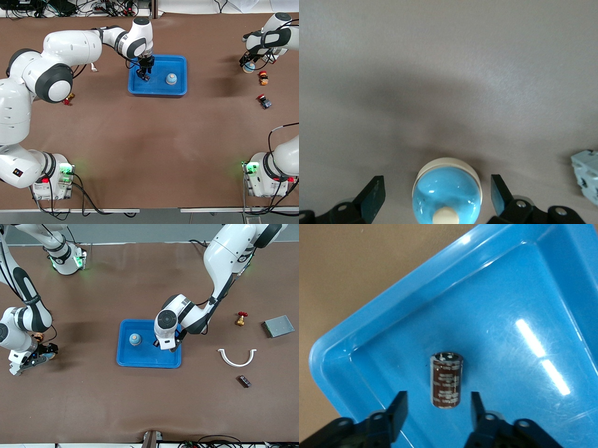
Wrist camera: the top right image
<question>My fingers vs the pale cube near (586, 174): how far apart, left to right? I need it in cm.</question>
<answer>12.4 centimeters to the right.</answer>
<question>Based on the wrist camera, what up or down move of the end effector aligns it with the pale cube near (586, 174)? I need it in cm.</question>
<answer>1.0 centimeters up.</answer>
